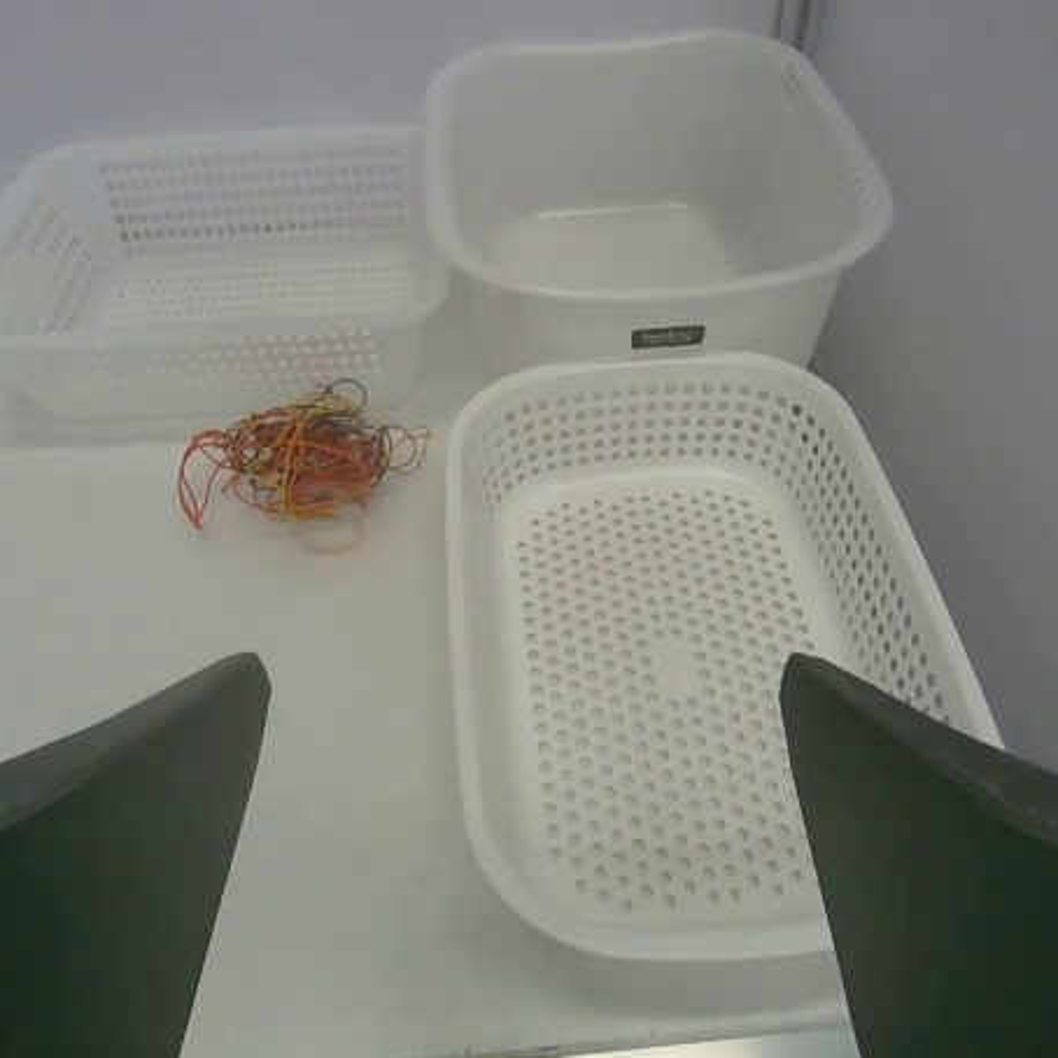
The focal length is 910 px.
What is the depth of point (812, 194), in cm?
65.4
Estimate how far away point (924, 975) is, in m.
0.095
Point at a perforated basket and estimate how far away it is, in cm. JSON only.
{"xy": [667, 525], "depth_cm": 59.1}
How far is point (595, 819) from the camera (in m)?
0.472
